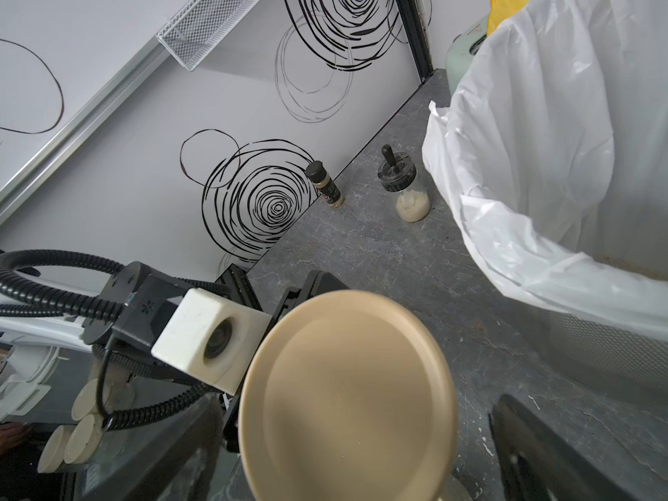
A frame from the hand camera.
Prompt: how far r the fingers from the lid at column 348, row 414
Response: Roughly 0.4 centimeters.

